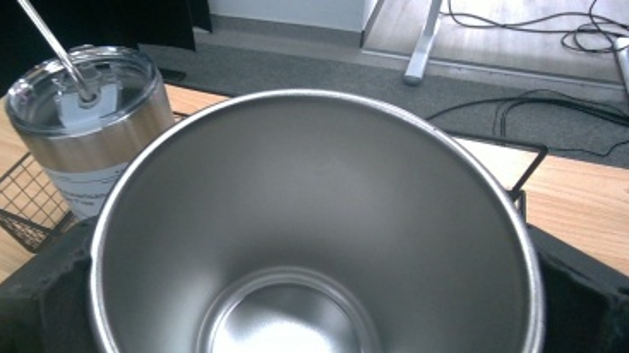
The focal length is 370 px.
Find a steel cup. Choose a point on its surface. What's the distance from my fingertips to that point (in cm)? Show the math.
Where the fingertips would meet: at (294, 227), depth: about 11.2 cm
Steel cup: at (314, 257), depth: about 11.2 cm
Forward = object depth - fingertip depth = 11.2 - 11.2 = 0.0 cm
Right of the fingertips: about 0.6 cm
Down from the fingertips: about 0.9 cm
Distance = sqrt(forward^2 + right^2 + down^2) = sqrt(0.0^2 + 0.6^2 + 0.9^2) = 1.1 cm
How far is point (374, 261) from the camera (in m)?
0.100
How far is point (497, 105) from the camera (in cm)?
139.1
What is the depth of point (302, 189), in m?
0.099
